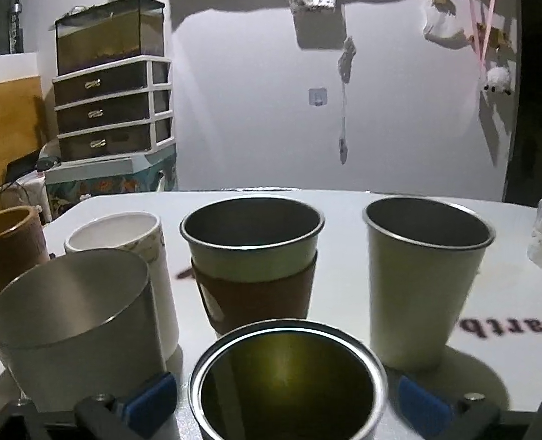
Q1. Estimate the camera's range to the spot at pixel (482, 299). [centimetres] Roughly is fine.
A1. 30

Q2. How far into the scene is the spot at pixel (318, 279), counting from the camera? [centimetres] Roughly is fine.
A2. 34

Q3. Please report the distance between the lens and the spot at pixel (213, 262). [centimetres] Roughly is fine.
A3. 19

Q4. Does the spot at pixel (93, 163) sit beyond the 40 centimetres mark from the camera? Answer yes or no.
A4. Yes

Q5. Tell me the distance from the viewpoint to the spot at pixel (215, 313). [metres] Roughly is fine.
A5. 0.21

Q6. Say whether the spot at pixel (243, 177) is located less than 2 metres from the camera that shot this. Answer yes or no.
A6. Yes

